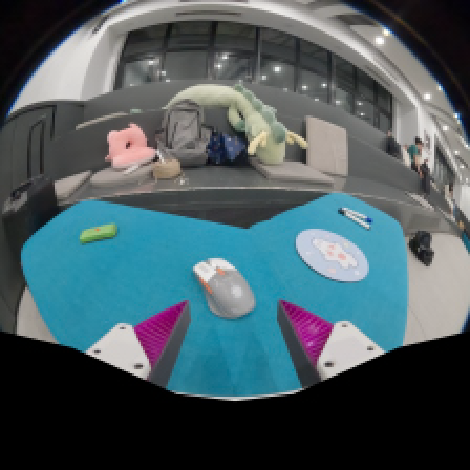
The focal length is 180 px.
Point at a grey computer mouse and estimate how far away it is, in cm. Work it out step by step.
Location: (227, 292)
Opposite edges: (206, 295), (243, 279)
Apparent span = √((243 − 206)² + (295 − 279)²) = 40 px
Real span ≈ 5.9 cm
Distance = focal length × real span / apparent span = 180 × 5.9 / 40 = 26.6 cm
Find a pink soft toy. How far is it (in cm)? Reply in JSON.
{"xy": [129, 147], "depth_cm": 92.8}
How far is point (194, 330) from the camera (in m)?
0.224
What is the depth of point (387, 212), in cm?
106.5
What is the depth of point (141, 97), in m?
1.168
